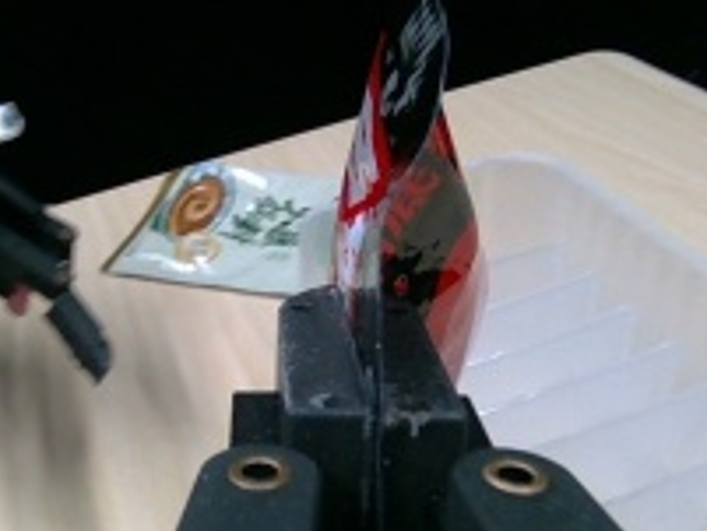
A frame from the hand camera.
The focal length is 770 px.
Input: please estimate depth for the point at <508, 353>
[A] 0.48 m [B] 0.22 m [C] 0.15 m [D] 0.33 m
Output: [D]
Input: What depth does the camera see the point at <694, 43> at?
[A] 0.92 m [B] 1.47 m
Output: [B]
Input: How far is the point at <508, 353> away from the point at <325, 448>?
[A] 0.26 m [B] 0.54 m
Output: [A]
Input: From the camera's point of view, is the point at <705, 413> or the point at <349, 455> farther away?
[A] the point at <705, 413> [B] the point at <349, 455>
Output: [A]
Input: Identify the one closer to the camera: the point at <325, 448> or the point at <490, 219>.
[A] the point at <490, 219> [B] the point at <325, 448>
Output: [B]
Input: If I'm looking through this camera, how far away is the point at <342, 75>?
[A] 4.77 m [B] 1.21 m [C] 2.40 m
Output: [B]
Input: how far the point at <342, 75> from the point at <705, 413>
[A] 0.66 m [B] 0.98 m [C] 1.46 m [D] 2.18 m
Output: [B]
